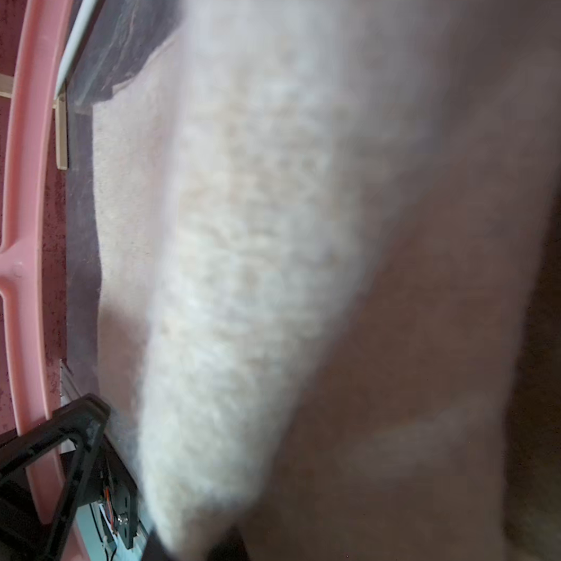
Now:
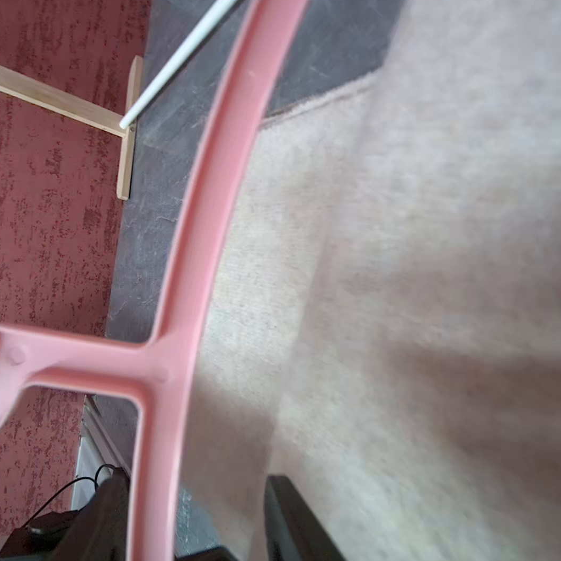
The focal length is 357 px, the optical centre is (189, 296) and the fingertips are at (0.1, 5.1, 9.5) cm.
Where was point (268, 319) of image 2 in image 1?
[146, 248]
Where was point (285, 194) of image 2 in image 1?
[146, 138]
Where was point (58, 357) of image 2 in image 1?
out of view
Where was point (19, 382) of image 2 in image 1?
out of view
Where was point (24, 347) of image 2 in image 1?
out of view
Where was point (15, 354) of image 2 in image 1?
out of view
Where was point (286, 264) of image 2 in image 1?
[151, 199]
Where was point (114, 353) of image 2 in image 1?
out of view
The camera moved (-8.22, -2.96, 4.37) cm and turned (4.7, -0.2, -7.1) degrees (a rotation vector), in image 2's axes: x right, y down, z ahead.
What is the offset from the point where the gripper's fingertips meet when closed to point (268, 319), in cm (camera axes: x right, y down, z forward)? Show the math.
Match in image 1: (146, 248)
Lens distortion: small
With the camera's turn undone = (146, 248) rotated by (-4.7, 0.2, 7.1) degrees = (152, 273)
Disparity in x = 152 - 268 = -116 px
Pixels from centre = 152 - 189 = -37 px
Depth = (focal length * move right - pixels from centre * move ahead) / disparity = (357 * (-8.22) - (-37) * 4.37) / (-116) = (-2934.54 - (-161.69)) / (-116) = -2772.85 / (-116) = 23.9 cm
Right of the camera = (x - centre x) * depth / focal length = (268 - 189) * 23.9 / 357 = 5.3 cm
Down from the camera = (y - centre y) * depth / focal length = (319 - 296) * 23.9 / 357 = 1.5 cm
Offset = (right, down, depth) - fingertips = (5.3, 1.5, 23.9) - (0.1, 5.1, 9.5) = (5.2, -3.6, 14.4) cm
Would the fingertips close on that exact spot? no
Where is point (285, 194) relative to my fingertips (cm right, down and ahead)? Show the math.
Match in image 1: (146, 138)
Lens distortion: small
With the camera's turn undone = (146, 138) rotated by (-4.7, 0.2, 7.1) degrees = (166, 168)
Disparity in x = 166 - 285 = -119 px
Pixels from centre = 166 - 189 = -23 px
Depth = (focal length * move right - pixels from centre * move ahead) / disparity = (357 * (-8.22) - (-23) * 4.37) / (-119) = (-2934.54 - (-100.51)) / (-119) = -2834.03 / (-119) = 23.8 cm
Right of the camera ≈ 6.4 cm
Down from the camera ≈ -6.3 cm
Offset = (right, down, depth) - fingertips = (6.4, -6.3, 23.8) - (0.1, 5.1, 9.5) = (6.3, -11.4, 14.3) cm
Would the fingertips close on that exact spot? no
